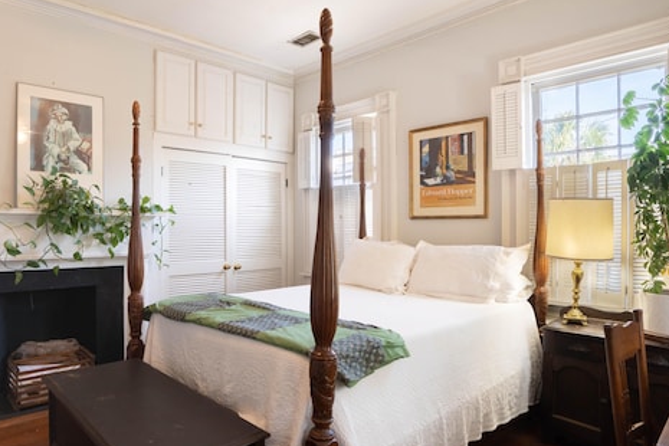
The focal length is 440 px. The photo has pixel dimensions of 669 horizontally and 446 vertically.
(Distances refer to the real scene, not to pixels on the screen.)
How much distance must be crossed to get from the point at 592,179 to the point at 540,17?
1187 millimetres

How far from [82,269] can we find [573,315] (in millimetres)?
3364

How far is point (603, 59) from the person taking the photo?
297cm

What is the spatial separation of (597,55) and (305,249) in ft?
9.44

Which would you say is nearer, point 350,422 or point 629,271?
point 350,422

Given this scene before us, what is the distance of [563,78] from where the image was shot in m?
3.22

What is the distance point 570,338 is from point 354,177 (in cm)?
229

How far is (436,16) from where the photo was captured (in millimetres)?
3626

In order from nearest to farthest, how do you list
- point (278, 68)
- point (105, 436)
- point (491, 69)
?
point (105, 436) < point (491, 69) < point (278, 68)

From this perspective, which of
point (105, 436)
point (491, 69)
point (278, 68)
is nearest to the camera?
point (105, 436)

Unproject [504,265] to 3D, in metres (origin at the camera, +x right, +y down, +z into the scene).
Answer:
(1.06, 0.27, 2.91)

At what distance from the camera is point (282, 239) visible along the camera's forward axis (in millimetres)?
4720

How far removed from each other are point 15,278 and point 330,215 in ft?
8.77

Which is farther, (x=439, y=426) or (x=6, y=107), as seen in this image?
(x=6, y=107)

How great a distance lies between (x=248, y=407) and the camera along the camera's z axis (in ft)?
5.51

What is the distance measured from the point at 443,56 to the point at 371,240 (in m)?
1.58

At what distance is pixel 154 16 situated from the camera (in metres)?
3.49

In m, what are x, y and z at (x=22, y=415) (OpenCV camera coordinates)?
(-2.07, 1.28, 2.67)

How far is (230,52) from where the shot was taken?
13.6 ft

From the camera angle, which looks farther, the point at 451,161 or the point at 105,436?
the point at 451,161

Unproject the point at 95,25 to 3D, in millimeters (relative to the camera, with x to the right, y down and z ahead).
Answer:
(-1896, -1564, 3392)

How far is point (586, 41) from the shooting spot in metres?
3.01

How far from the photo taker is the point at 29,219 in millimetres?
2905
